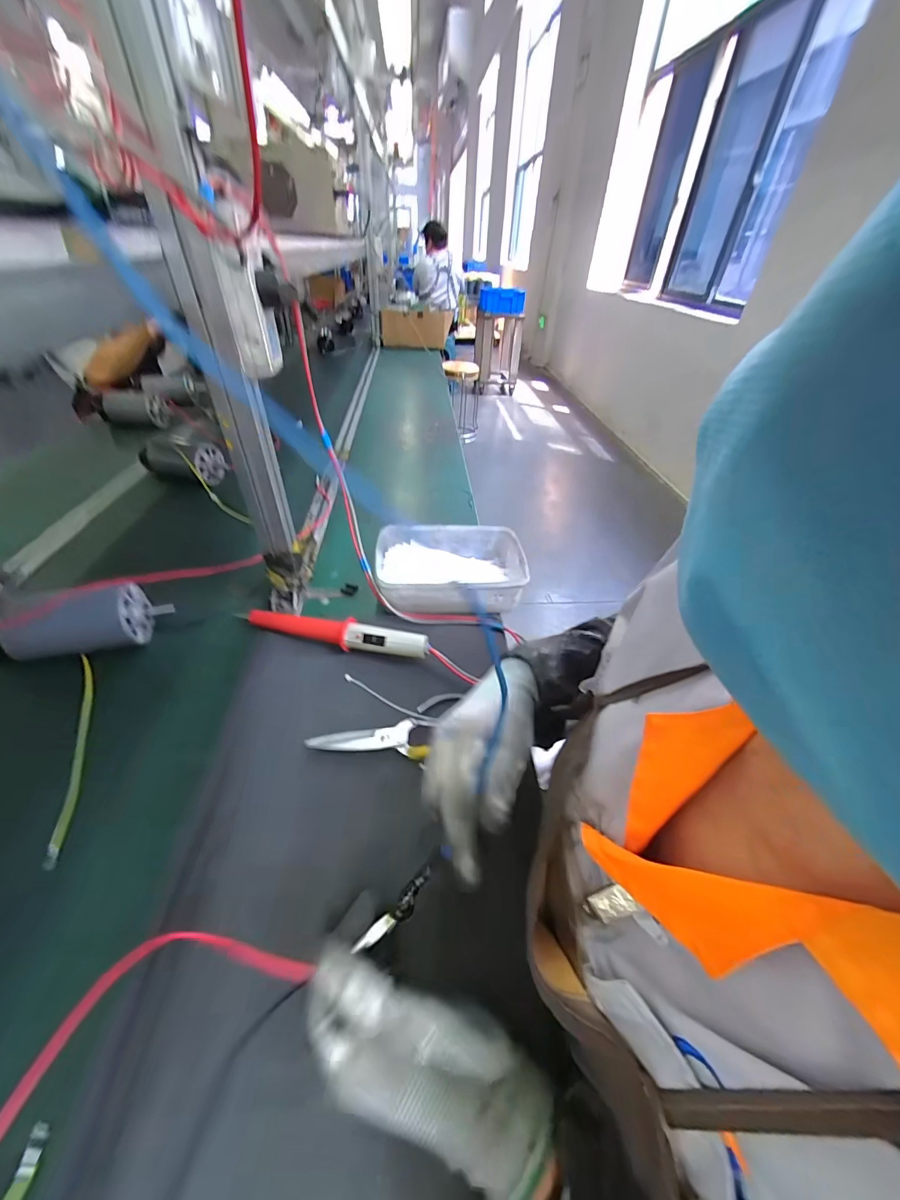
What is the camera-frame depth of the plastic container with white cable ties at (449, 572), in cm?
64.0
